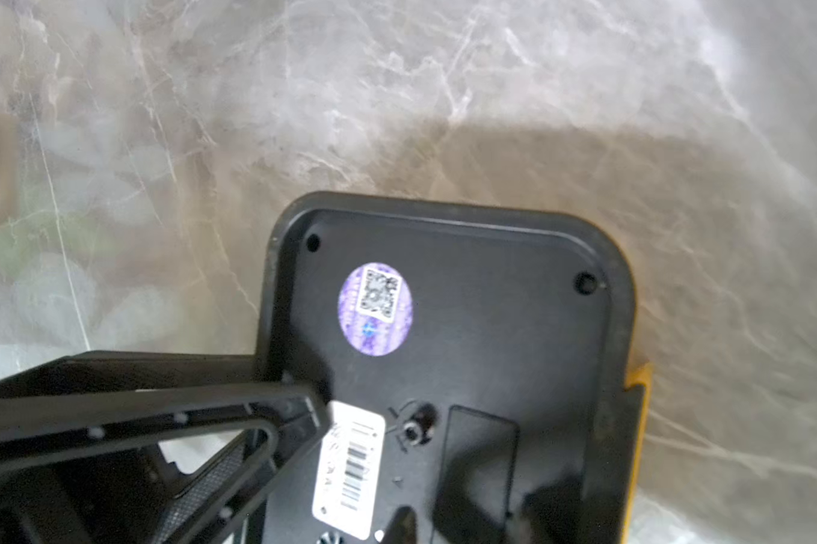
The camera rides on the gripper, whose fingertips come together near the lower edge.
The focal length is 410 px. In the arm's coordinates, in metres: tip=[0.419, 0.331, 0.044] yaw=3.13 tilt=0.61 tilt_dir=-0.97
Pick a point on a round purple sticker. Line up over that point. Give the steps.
Round purple sticker: at (375, 304)
Going straight down, the gripper lands at: (466, 525)
Offset right in the picture ~ -0.026 m
Offset up in the picture ~ 0.050 m
Picture right, in the arm's axes = (cos(yaw), sin(yaw)) = (cos(3.13), sin(3.13)) = (-1.000, 0.012)
Picture up, in the arm's axes = (-sin(yaw), cos(yaw)) = (-0.012, -1.000)
Move = offset right * picture right + offset up * picture up = -0.026 * (-1.000, 0.012) + 0.050 * (-0.012, -1.000) = (0.025, -0.050) m
Goal = tip + move = (0.419, 0.331) + (0.025, -0.050) = (0.444, 0.281) m
Distance to move = sqrt(0.025**2 + (-0.050)**2) = 0.056 m
Lined up already (within 0.02 m)? 0.056 >= 0.02, so no
